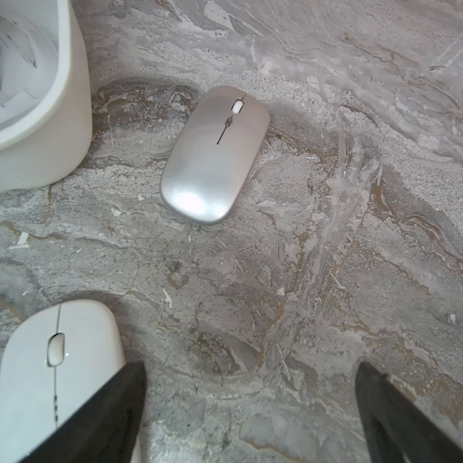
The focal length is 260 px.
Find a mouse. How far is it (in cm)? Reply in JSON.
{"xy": [209, 163], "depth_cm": 18.5}
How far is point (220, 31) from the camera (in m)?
0.248
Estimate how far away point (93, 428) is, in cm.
6.6
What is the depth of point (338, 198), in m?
0.223
